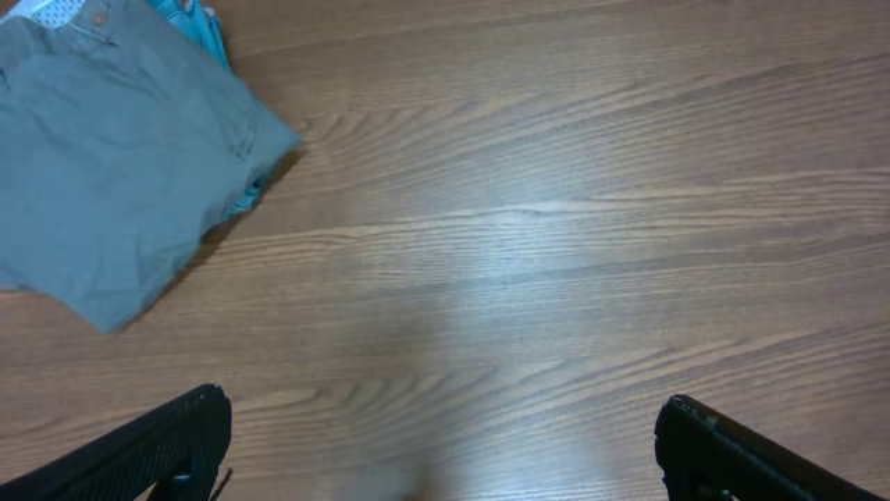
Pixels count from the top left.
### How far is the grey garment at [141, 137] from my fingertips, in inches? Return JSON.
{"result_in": 16.8}

